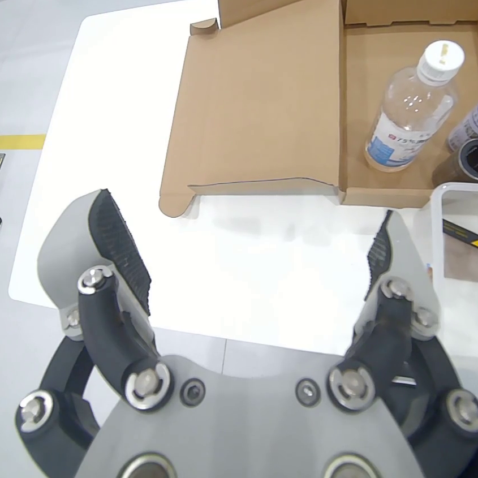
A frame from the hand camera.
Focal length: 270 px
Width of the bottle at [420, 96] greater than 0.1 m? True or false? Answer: False.
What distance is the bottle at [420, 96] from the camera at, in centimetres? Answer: 23.2 cm.
